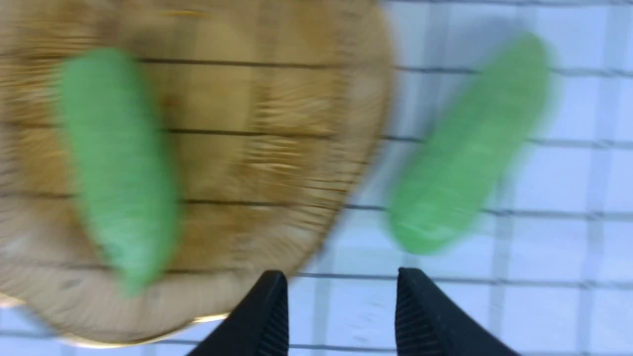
Prompt: Tell me the distance from the camera to the gourd at pixel 470,143. Roughly is fine. Tell me briefly.
Response: Depth: 21 cm.

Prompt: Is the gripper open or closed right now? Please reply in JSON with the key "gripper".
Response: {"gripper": "open"}

Prompt: How far off is the spot at 613,148 from whoever took this picture? Roughly is fine. Tell me briefly.
Response: 24 cm, roughly.

Prompt: Measure the straight-line distance from the spot at 230,56 to the gourd at pixel 470,143. Roughly is fine. Answer in a sentence.
Response: My estimate is 14 cm.

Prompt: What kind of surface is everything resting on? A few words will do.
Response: A white surface with grid lines

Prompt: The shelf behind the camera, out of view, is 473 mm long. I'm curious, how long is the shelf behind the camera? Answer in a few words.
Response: 473 mm long

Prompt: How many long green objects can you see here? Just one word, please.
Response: Two

Prompt: Distance, the spot at 349,194 to the spot at 613,148? Roughly is fine. Answer in a sentence.
Response: The distance is about 14 cm.

